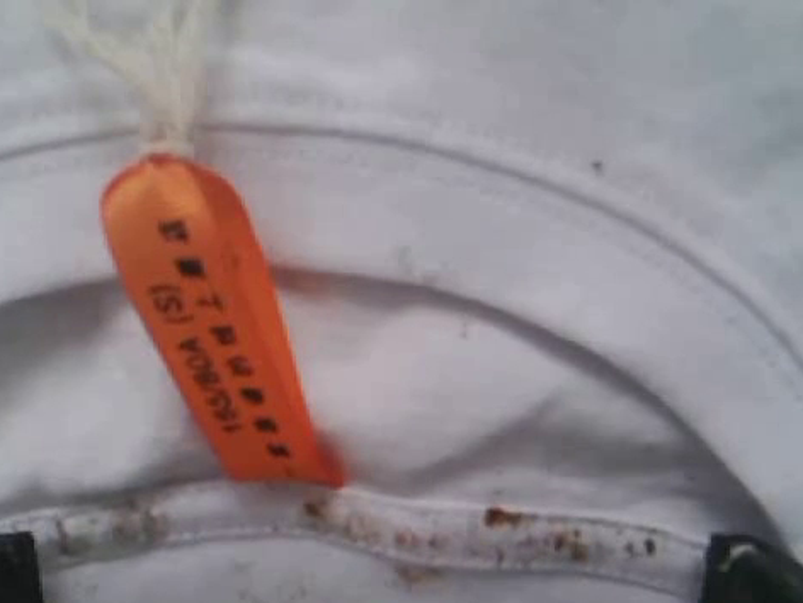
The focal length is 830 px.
Switching this landscape shot to portrait by rotating it 90 degrees to the left, is the stained ribbed collar below or above the orange neck tag at (210, 326)?
Above
Sliding a ruler held flat across the picture from its bottom edge upward, which of the stained ribbed collar or the orange neck tag at (210, 326) does the ruler reach first?
The stained ribbed collar
